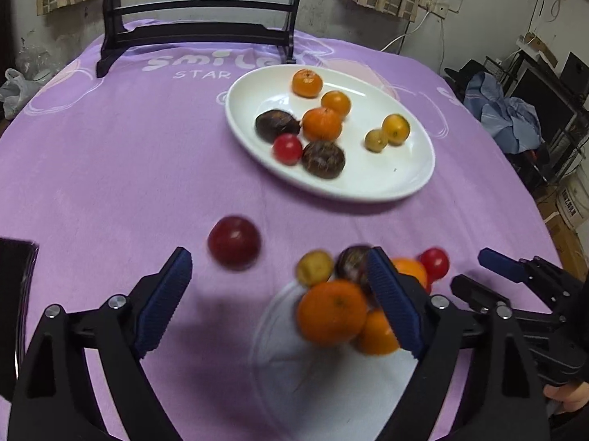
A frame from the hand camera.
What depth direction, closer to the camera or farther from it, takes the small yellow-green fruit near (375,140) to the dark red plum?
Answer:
Closer
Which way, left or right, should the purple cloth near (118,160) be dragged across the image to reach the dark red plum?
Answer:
Right
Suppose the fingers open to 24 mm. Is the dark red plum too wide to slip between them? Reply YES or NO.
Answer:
YES
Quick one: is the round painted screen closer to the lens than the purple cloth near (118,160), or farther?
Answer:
Farther
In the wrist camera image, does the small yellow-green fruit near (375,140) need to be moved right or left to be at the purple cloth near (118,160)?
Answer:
Left
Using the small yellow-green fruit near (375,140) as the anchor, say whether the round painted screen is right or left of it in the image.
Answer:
Left
